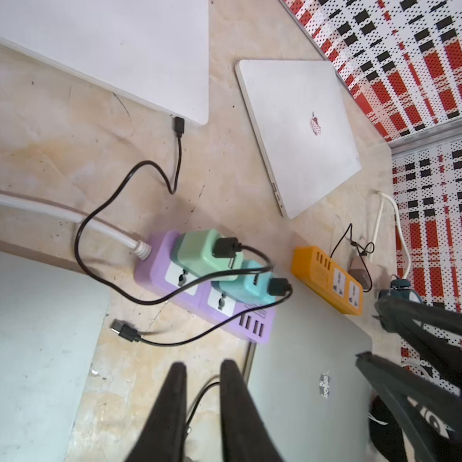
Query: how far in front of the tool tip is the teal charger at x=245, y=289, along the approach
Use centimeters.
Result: About 10.4 centimeters.
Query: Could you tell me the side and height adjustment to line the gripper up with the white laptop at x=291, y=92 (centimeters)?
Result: Adjust 14.4 centimeters to the right and 8.2 centimeters up.
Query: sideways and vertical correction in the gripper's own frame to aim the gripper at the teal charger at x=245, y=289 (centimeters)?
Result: Aligning the claw with the teal charger at x=245, y=289 in the end effector's frame takes 3.6 centimeters to the right and 4.9 centimeters down.
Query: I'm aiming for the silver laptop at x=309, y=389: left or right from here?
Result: Pretty sure it's right.
